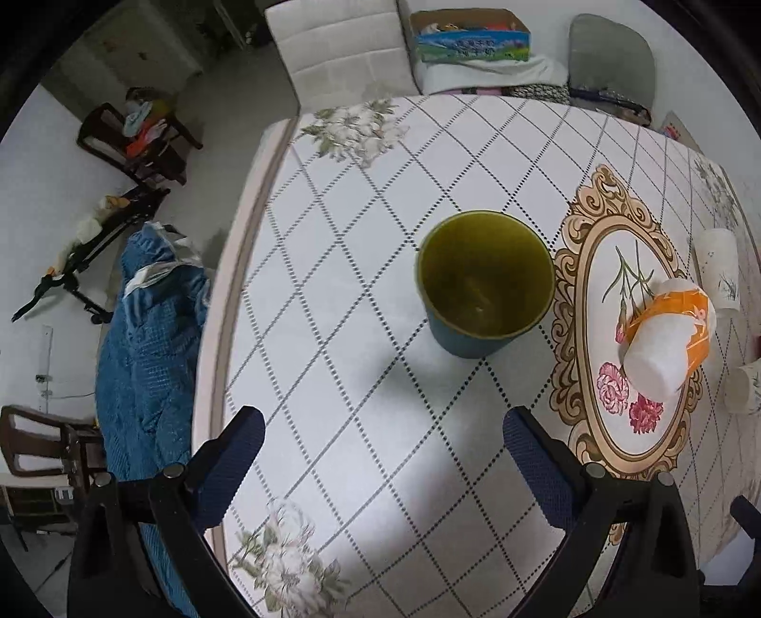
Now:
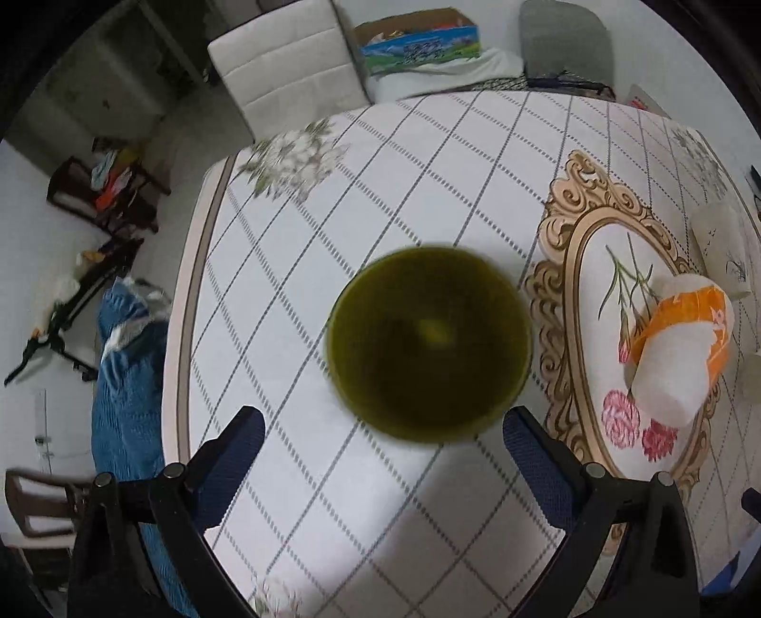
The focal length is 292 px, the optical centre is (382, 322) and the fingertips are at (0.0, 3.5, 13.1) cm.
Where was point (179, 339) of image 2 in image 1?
[232, 270]
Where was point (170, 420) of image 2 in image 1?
[210, 347]
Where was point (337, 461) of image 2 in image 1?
[374, 390]
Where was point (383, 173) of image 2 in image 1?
[438, 156]
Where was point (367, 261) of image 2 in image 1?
[421, 225]
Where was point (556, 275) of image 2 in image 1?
[572, 262]
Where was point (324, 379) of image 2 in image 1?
[375, 316]
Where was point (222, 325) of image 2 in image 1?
[280, 264]
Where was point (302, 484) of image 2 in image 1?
[339, 408]
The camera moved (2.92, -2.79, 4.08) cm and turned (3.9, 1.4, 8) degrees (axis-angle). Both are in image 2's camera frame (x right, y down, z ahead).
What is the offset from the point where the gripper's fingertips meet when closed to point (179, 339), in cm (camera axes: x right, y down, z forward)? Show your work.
Same point in image 1: (232, 270)
Lens distortion: too large to triangulate
Estimated depth ≈ 24.4 cm
Right of the camera ≈ -20.7 cm
Down from the camera ≈ 1.7 cm
From the fingertips = (right, down, depth) − fingertips = (-20.7, 1.7, 24.4) − (0.0, 3.5, 13.1) = (-20.7, -1.8, 11.3) cm
Between the fingers? no
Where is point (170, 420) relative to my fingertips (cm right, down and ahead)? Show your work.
Same point in image 1: (210, 347)
Lens distortion: too large to triangulate
Estimated depth ≈ 22.1 cm
Right of the camera ≈ -21.1 cm
Down from the camera ≈ 9.6 cm
From the fingertips = (right, down, depth) − fingertips = (-21.1, 9.6, 22.1) − (0.0, 3.5, 13.1) = (-21.1, 6.1, 9.0) cm
Between the fingers? no
